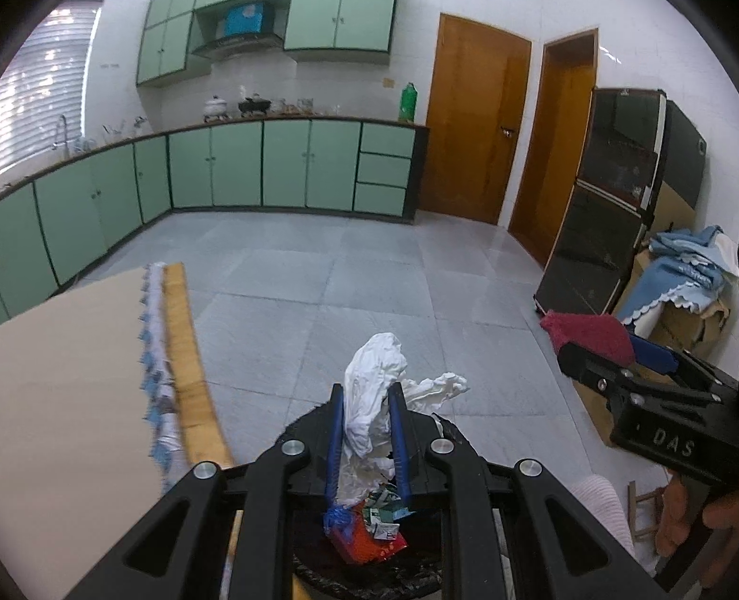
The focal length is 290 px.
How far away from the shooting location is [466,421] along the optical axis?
786 millimetres

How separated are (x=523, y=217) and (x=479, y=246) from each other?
787 mm

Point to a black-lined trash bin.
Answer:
(314, 577)

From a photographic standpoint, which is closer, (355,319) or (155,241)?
(355,319)

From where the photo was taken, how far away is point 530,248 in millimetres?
2139

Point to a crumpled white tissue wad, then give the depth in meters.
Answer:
(373,373), 0.129 meters

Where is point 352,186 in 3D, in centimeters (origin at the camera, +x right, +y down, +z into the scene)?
(-12.2, -82.9, 199.4)

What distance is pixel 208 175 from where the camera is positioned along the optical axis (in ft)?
6.335

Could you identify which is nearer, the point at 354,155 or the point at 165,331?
the point at 165,331

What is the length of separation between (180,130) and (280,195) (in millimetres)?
1106

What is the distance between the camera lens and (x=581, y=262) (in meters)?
0.997

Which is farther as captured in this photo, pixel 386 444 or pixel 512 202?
pixel 512 202

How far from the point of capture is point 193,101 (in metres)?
1.944

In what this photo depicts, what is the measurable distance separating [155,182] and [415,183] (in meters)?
2.074

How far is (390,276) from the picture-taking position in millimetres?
1462

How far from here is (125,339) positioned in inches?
9.35

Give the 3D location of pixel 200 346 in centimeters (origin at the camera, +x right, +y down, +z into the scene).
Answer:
(-60.6, 16.0, 90.4)

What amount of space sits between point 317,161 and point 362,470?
6.935 feet

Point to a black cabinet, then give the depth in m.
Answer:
[603, 207], 0.843 m

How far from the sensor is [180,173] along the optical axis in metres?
1.901
